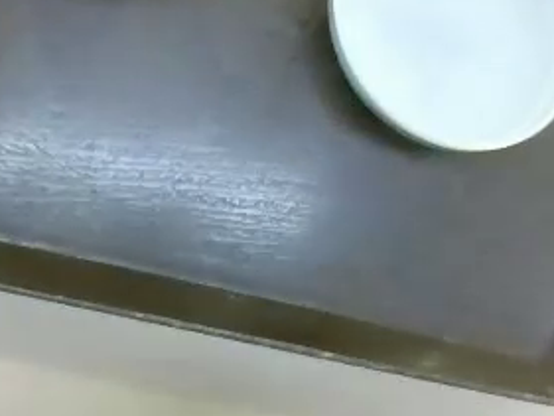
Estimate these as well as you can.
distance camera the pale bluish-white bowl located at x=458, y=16 34.0 centimeters.
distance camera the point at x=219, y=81 32.7 centimeters.
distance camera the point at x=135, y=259 31.8 centimeters.
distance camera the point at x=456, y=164 34.8 centimeters.
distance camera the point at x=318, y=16 33.7 centimeters.
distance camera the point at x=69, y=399 31.3 centimeters.
